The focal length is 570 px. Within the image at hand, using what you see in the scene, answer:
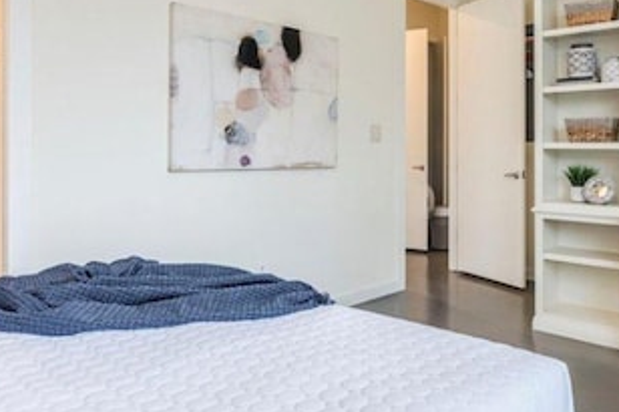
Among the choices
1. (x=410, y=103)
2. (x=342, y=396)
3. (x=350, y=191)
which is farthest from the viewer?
(x=410, y=103)

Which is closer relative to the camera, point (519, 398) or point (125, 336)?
point (519, 398)

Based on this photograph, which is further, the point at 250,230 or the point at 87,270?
the point at 250,230

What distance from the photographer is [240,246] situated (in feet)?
10.9

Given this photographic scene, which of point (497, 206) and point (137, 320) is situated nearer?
point (137, 320)

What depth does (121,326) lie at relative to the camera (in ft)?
4.99

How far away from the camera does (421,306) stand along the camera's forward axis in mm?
3835

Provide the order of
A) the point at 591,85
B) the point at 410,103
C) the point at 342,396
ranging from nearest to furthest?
the point at 342,396
the point at 591,85
the point at 410,103

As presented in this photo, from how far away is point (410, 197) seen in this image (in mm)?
5991

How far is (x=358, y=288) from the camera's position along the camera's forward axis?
13.0ft

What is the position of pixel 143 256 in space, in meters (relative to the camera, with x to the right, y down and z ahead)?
(-0.77, 0.22, 2.94)

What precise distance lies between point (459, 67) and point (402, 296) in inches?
74.7

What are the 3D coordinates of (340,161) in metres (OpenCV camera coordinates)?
(0.22, -0.30, 3.74)

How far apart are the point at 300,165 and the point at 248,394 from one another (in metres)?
2.48

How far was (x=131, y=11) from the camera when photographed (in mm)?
2766

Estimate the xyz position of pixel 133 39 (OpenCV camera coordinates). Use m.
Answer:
(-0.82, -0.81, 2.79)

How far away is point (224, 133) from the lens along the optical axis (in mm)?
3152

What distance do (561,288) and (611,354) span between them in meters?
0.69

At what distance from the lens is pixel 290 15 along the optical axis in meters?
3.38

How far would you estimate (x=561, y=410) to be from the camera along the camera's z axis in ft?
3.90

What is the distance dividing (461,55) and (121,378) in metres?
3.93

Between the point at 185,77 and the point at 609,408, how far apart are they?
250 centimetres

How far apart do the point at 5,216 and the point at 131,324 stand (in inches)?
51.5
